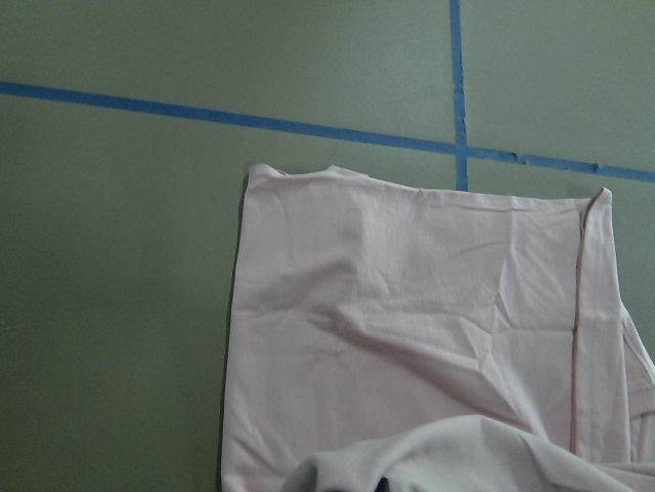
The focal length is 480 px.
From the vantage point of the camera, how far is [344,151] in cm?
38.2

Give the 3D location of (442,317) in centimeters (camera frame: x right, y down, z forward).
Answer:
(8.7, 5.2, 36.0)

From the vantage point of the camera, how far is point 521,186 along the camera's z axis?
1.319 ft

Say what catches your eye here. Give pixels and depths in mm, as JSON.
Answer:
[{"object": "blue tape crossing", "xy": [457, 152], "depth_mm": 400}]

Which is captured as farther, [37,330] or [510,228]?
[510,228]

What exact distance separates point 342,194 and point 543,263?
0.173 metres

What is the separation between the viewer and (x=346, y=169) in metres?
0.378

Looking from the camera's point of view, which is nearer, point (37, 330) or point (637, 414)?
point (37, 330)

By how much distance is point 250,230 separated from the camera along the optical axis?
348mm

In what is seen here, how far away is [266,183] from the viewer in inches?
14.20

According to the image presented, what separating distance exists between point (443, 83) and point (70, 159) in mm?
306

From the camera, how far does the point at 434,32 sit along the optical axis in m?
0.428

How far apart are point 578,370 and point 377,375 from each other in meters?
0.161

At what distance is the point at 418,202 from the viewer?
38.0 cm

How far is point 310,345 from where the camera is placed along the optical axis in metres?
0.337

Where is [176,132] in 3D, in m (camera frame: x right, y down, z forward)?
(-0.114, -0.088, 0.360)

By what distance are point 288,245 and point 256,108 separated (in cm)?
11.5

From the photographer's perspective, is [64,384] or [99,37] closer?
[64,384]
